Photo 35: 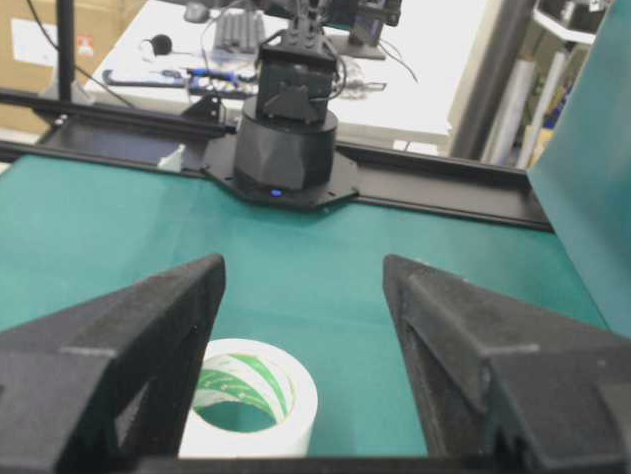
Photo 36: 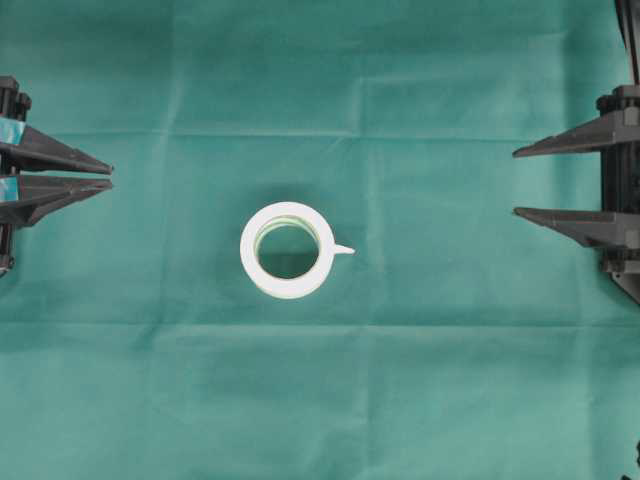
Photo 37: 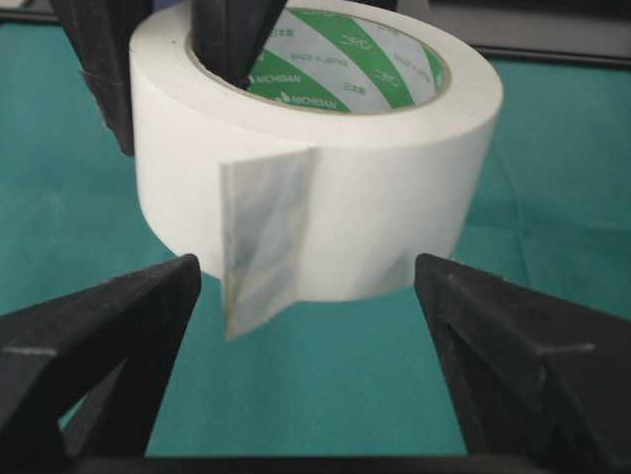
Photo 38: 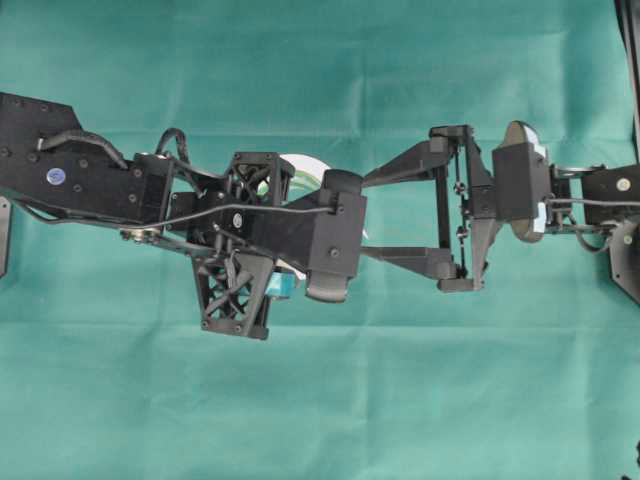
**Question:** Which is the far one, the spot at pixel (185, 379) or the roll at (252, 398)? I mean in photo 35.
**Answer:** roll at (252, 398)

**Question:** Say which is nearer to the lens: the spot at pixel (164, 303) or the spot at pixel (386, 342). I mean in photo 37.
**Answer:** spot at pixel (164, 303)

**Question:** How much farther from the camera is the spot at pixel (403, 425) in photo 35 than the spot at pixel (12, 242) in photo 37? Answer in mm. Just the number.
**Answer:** 70

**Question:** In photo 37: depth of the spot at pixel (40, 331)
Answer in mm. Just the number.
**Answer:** 95

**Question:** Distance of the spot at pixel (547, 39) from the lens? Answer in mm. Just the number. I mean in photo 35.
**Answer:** 3297

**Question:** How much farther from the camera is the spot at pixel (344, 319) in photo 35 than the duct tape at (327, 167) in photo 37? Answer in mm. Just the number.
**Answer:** 495

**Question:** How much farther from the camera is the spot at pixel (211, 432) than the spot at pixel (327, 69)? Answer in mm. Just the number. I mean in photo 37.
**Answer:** 133

